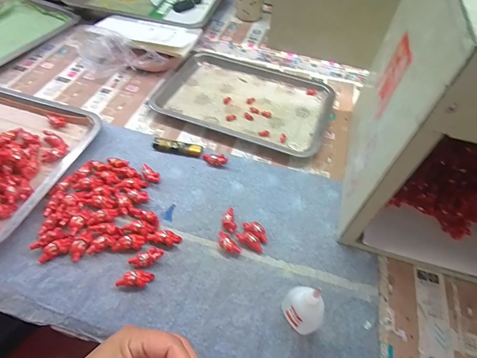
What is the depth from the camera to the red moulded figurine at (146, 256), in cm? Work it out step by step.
Edge pixels: (130, 265), (163, 250)
Actual size across the line of sight ≈ 4.5 cm
Apparent size = √((163 − 130)² + (265 − 250)²) = 36 px
Focal length ≈ 300 px
Distance = focal length × actual size / apparent size = 300 × 4.5 / 36 = 37.5 cm
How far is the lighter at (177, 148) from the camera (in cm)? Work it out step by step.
Edge pixels: (152, 142), (202, 152)
Actual size across the line of sight ≈ 8.4 cm
Apparent size = √((202 − 152)² + (152 − 142)²) = 51 px
Distance = focal length × actual size / apparent size = 300 × 8.4 / 51 = 49.4 cm
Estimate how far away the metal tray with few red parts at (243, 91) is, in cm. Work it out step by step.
Edge pixels: (167, 78), (327, 128)
Actual size across the line of sight ≈ 31.8 cm
Apparent size = √((327 − 167)² + (128 − 78)²) = 168 px
Distance = focal length × actual size / apparent size = 300 × 31.8 / 168 = 56.8 cm
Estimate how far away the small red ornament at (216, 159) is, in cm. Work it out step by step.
Edge pixels: (202, 157), (227, 159)
Actual size across the line of sight ≈ 4.1 cm
Apparent size = √((227 − 202)² + (159 − 157)²) = 25 px
Distance = focal length × actual size / apparent size = 300 × 4.1 / 25 = 49.2 cm
